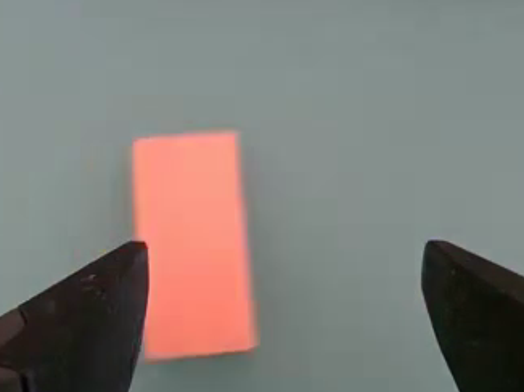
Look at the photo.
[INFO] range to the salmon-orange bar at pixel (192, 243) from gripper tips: 4 cm
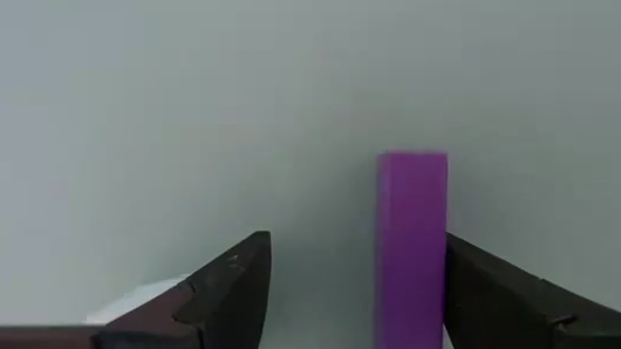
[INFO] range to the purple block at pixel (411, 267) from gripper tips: 2 cm
